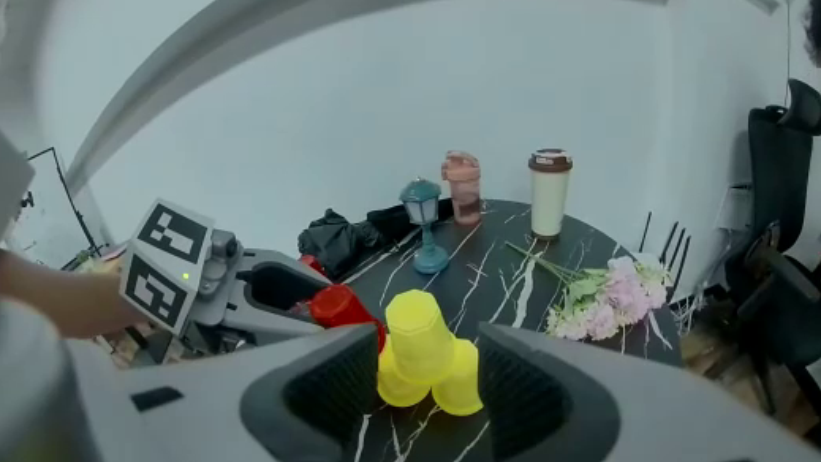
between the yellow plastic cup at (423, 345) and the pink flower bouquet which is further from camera the pink flower bouquet
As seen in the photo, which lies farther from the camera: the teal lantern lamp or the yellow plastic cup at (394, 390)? the teal lantern lamp
